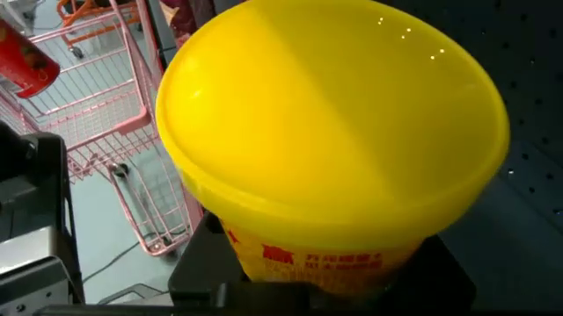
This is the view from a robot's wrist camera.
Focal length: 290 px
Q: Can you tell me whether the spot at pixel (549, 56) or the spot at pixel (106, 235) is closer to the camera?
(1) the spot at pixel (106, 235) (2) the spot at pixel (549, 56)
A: 2
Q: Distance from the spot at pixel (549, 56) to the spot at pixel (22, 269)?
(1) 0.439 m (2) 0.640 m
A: 2
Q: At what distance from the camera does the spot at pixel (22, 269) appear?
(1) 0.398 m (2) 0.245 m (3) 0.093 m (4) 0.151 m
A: 1
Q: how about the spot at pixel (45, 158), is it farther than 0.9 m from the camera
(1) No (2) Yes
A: 1
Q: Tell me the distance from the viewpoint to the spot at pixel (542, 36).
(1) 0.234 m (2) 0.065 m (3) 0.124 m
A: 1
